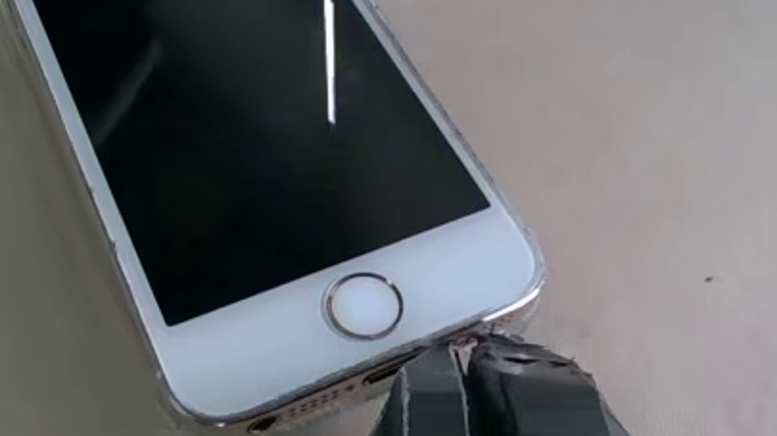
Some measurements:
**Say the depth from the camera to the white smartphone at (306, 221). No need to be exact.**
11 centimeters

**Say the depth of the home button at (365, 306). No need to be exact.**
11 centimeters

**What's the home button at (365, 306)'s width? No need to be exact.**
1 centimeter

